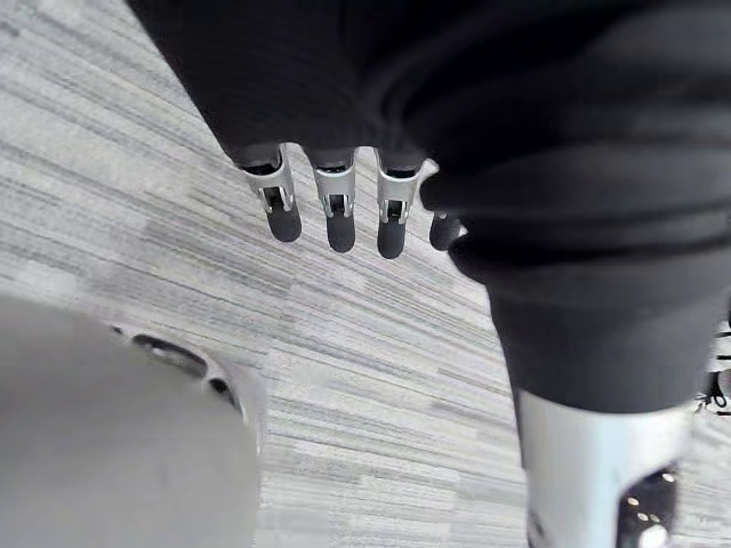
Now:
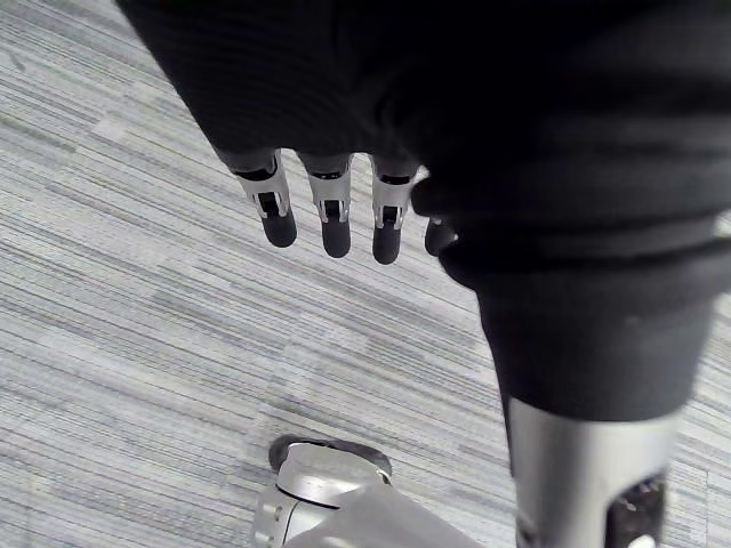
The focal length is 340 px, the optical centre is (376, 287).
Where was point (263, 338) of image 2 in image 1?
[267, 274]
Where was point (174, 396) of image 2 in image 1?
[182, 332]
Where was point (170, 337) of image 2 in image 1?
[170, 272]
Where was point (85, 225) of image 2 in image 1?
[46, 135]
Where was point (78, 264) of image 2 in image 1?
[45, 184]
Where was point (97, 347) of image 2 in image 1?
[87, 282]
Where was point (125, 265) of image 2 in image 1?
[105, 188]
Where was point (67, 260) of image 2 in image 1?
[31, 179]
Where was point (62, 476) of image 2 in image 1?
hidden
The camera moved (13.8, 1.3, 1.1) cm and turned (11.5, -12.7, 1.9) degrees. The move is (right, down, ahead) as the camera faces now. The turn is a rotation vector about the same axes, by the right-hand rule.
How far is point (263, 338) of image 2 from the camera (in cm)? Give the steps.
In image 1: (267, 274)
Lens distortion: small
Without the rotation = (267, 274) rotated by (-11.5, 12.7, -1.9) degrees = (346, 344)
Disparity in x = 346 - 263 = 83 px
Pixels from centre = 346 - 376 = -30 px
Depth = (focal length · move right - pixels from centre · move ahead) / disparity = (340 · 13.8 - (-30) · 1.1) / 83 = (4692 - (-33)) / 83 = 4725 / 83 = 56.9 cm
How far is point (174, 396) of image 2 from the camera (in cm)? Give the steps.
In image 1: (182, 332)
Lens distortion: small
Without the rotation = (182, 332) rotated by (-11.5, 12.7, -1.9) degrees = (268, 402)
Disparity in x = 268 - 174 = 94 px
Pixels from centre = 268 - 376 = -108 px
Depth = (focal length · move right - pixels from centre · move ahead) / disparity = (340 · 13.8 - (-108) · 1.1) / 94 = (4692 - (-118.8)) / 94 = 4810.8 / 94 = 51.2 cm
